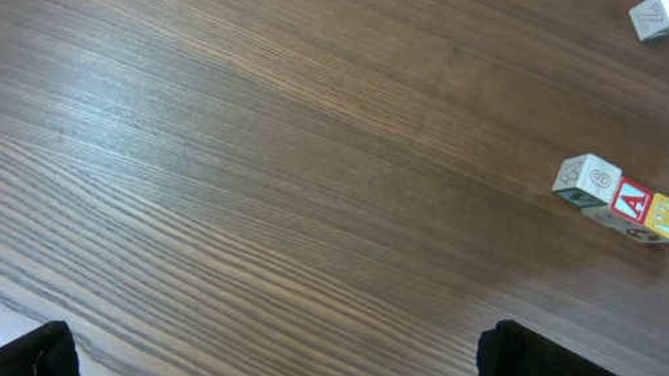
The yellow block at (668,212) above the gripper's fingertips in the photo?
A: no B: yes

B

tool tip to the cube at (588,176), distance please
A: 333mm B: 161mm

A

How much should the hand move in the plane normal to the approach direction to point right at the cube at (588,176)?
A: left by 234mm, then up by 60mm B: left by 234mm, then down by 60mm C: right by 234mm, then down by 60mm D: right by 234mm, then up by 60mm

C

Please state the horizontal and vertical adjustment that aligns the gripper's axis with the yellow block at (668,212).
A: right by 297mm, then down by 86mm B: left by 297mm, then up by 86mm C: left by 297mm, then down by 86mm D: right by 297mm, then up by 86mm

A

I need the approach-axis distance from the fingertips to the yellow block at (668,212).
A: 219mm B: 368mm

A

